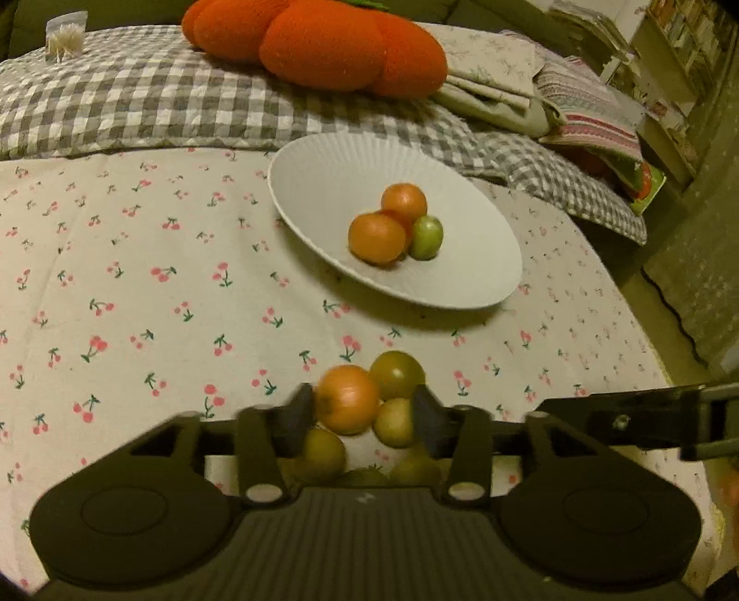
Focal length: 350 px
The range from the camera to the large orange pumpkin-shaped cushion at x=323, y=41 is 26 centimeters.
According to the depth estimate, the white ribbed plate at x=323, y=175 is 27 centimeters from the camera.
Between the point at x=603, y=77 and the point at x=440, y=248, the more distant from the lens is the point at x=603, y=77.
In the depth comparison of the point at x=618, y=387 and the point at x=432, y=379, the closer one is the point at x=432, y=379.
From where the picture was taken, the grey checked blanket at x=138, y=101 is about 24 centimeters away.
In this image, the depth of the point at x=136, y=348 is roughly 16 centimeters.
